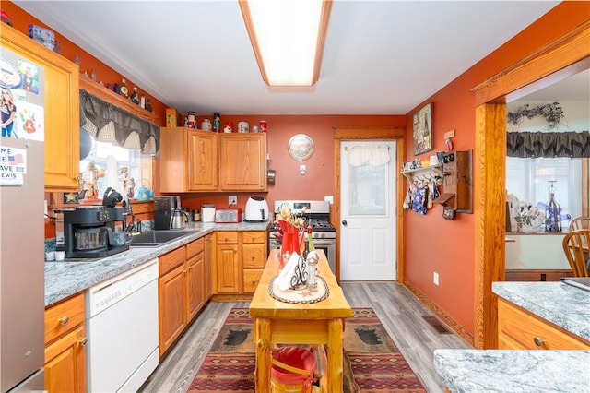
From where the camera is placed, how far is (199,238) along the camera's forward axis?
2795 millimetres

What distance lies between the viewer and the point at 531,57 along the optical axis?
5.57ft

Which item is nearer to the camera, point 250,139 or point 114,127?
point 114,127

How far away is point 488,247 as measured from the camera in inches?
83.4

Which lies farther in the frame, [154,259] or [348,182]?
[348,182]

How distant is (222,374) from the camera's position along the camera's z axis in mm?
1907

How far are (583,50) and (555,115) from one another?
2.62m

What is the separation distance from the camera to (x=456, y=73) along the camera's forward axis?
2.49 meters

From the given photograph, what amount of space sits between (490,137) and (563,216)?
7.85 ft

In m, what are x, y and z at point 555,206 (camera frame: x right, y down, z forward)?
(3.29, 0.12, 3.31)

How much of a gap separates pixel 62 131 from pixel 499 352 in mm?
2138

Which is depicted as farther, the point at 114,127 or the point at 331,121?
the point at 331,121

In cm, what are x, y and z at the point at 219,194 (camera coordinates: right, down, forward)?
(-110, -3, 385)

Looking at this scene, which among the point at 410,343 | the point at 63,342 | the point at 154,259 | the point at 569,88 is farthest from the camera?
the point at 569,88

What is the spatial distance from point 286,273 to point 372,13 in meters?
1.67

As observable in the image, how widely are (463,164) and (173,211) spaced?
9.88 ft

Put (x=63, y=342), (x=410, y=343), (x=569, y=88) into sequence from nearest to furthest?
(x=63, y=342) → (x=410, y=343) → (x=569, y=88)

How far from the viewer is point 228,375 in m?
1.90

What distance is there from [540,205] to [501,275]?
2.05m

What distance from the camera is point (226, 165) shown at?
3.61m

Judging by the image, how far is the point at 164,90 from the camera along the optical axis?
2.95m

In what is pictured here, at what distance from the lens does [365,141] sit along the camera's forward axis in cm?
390

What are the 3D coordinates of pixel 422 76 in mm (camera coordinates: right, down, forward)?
(1247, -1175, 2559)
